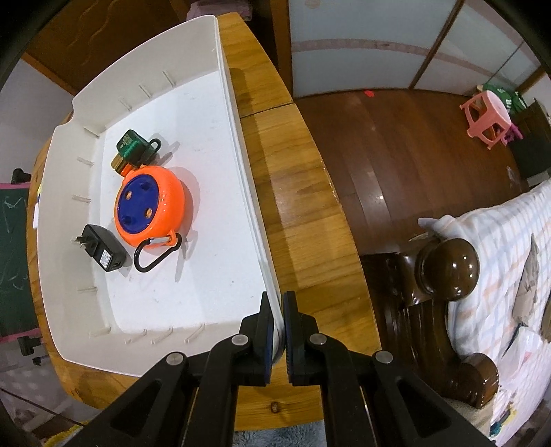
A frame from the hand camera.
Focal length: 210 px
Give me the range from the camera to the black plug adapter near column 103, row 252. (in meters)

approximately 0.156 m

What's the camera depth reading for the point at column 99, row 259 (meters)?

approximately 0.155 m

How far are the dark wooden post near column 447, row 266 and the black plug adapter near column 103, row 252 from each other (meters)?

approximately 0.462 m

